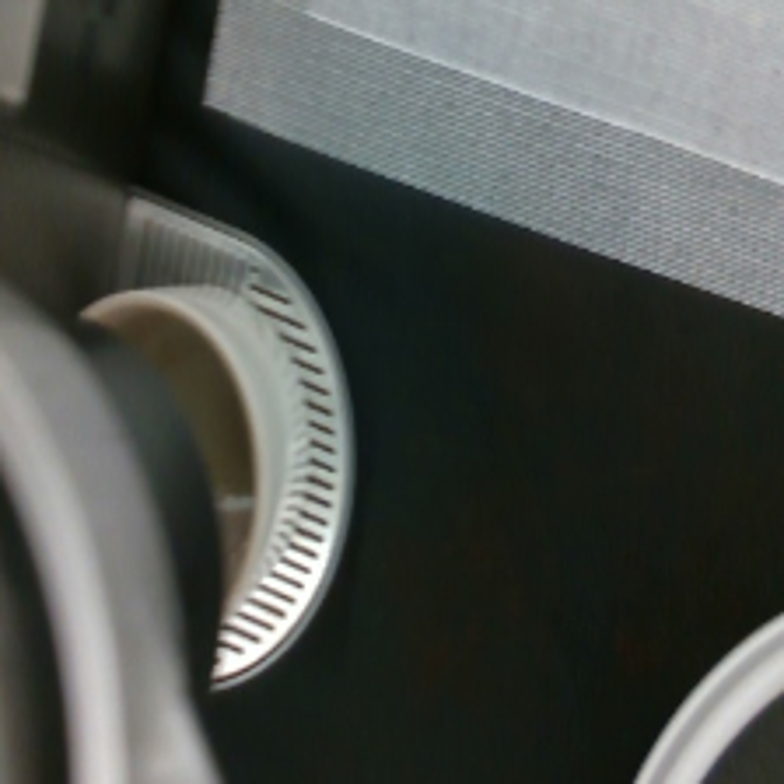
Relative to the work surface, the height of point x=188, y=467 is 20.8 centimeters.
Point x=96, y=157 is 6.3 centimeters above the work surface.
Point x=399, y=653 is 0.0 centimeters above the work surface.
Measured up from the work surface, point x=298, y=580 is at 2.3 centimeters.
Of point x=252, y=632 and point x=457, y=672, point x=457, y=672 is lower.
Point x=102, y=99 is 6.7 centimeters above the work surface.
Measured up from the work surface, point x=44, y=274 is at 9.3 centimeters.
